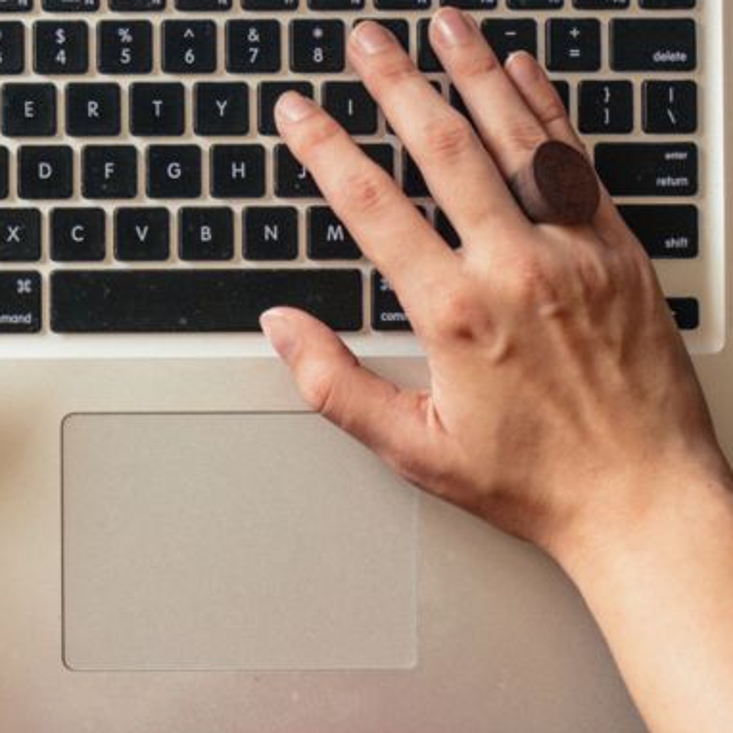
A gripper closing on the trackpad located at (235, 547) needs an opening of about 10 cm.
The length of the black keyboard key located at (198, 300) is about 9 cm.
